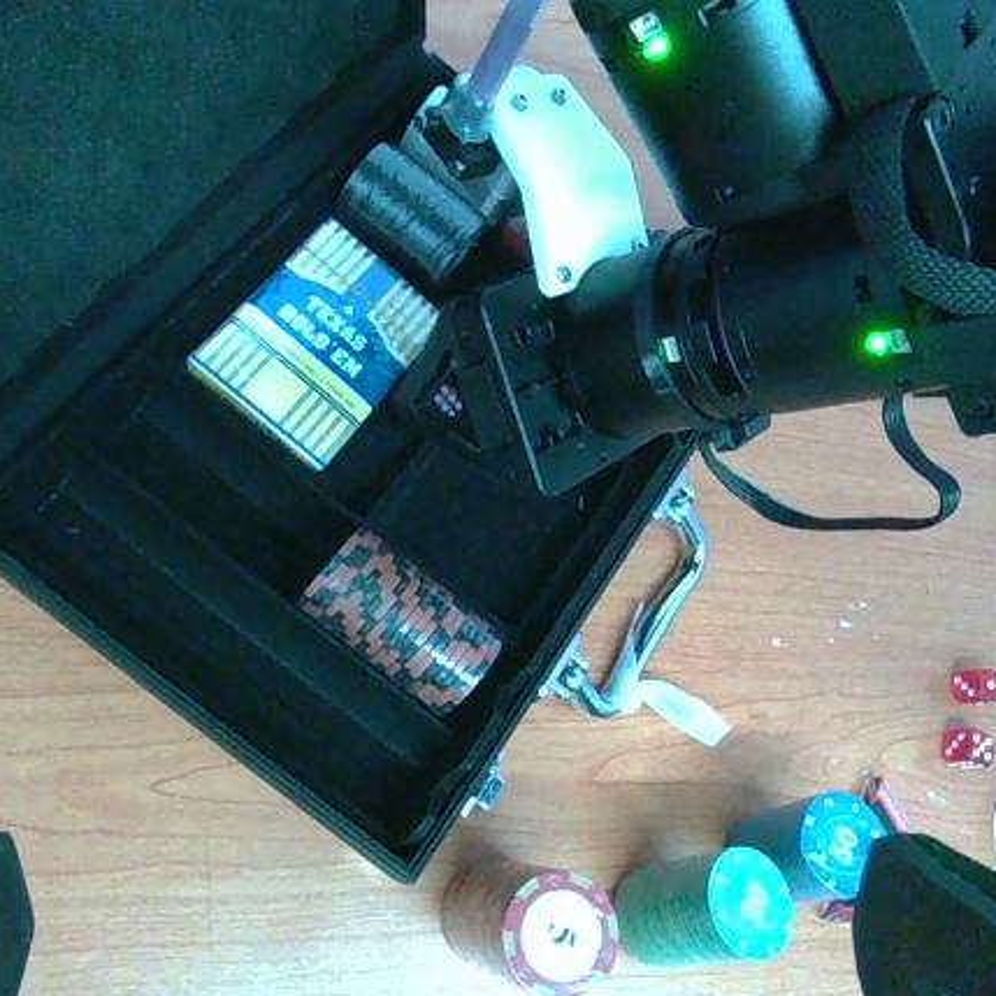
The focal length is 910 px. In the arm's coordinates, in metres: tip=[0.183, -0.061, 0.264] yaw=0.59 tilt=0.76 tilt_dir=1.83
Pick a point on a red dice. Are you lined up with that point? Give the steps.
Red dice: at (966, 748)
Where the gripper would land if lowered straight down: (237, 837)
Gap right in the picture ≈ 0.330 m
Gap up in the picture ≈ 0.037 m
Picture right, in the arm's axes = (cos(yaw), sin(yaw)) = (cos(0.59), sin(0.59)) = (0.831, 0.556)
Picture up, in the arm's axes = (-sin(yaw), cos(yaw)) = (-0.556, 0.831)
Move = gap right × picture right + gap up × picture up = 0.330 × (0.831, 0.556) + 0.037 × (-0.556, 0.831) = (0.254, 0.214) m
Goal = tip + move = (0.183, -0.061) + (0.254, 0.214) = (0.437, 0.153) m
Distance to move = √(0.254² + 0.214²) = 0.332 m
Lined up (within 0.02 m)? 0.332 ≥ 0.02, so no
